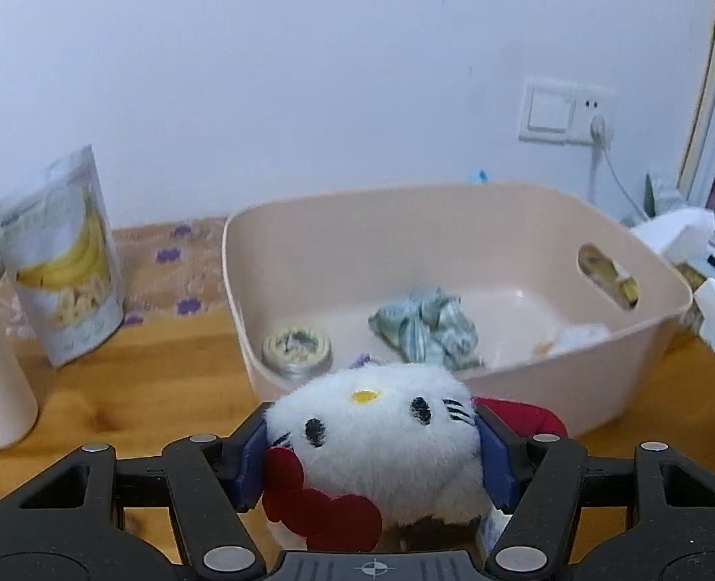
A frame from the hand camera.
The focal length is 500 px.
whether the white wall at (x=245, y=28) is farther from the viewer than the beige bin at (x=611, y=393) yes
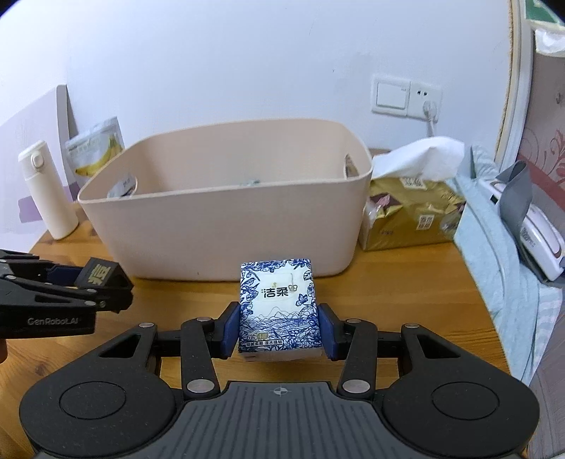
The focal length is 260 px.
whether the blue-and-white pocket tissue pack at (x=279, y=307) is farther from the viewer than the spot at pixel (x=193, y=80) no
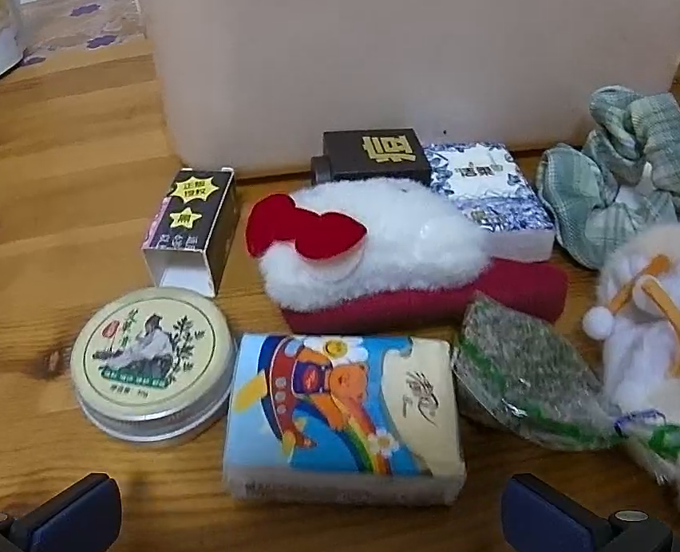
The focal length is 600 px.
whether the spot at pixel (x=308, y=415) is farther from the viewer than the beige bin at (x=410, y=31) no
